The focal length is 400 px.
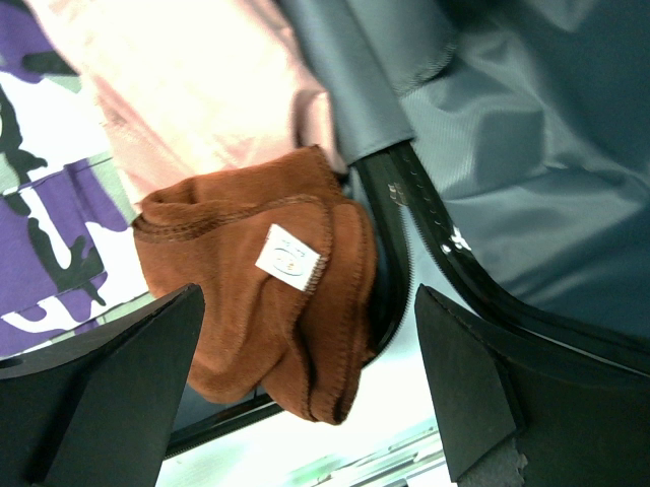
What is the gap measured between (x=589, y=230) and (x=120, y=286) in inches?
11.21

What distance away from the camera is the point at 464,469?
9.9 cm

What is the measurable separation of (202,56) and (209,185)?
75 millimetres

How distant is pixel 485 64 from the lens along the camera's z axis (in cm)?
23.0

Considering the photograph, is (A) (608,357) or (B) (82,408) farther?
(A) (608,357)

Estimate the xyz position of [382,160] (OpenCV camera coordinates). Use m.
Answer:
(0.035, -0.055, 0.248)

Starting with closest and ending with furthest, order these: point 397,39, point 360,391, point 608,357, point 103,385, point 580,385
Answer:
point 580,385 < point 103,385 < point 608,357 < point 397,39 < point 360,391

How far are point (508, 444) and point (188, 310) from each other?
0.102 metres

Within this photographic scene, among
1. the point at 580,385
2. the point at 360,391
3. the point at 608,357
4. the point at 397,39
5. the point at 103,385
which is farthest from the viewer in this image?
the point at 360,391

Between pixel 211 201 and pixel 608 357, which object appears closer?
pixel 608 357

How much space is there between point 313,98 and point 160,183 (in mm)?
111

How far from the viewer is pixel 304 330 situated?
0.765 feet

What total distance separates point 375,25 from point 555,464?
0.234 metres

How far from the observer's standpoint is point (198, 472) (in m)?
0.377

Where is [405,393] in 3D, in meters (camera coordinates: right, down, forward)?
(0.076, 0.136, 0.376)

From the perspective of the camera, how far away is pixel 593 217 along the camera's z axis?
20.7cm

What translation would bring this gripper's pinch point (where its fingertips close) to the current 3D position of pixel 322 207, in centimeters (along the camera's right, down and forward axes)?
(0.5, -4.0, 7.4)

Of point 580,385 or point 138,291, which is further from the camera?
point 138,291

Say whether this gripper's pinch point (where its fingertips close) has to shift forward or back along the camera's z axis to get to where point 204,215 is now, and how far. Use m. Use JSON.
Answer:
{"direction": "forward", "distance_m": 0.085}

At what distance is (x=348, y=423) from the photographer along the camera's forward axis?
377 millimetres

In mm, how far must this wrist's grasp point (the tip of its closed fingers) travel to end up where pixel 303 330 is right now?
89

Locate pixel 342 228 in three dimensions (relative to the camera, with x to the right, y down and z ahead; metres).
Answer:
(0.010, -0.012, 0.237)

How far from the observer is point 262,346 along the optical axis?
0.828 ft

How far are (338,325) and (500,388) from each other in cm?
15.5

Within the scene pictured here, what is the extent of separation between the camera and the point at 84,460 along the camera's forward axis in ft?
0.253

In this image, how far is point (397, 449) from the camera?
38.3 cm

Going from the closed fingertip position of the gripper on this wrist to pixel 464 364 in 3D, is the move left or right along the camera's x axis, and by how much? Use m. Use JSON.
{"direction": "right", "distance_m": 0.041}
